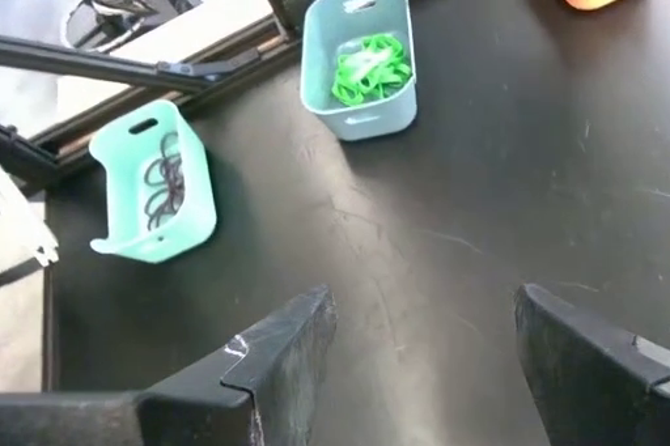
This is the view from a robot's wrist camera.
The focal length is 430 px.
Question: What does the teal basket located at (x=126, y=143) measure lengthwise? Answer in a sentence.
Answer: The overall length of the teal basket located at (x=126, y=143) works out to 16.4 cm.

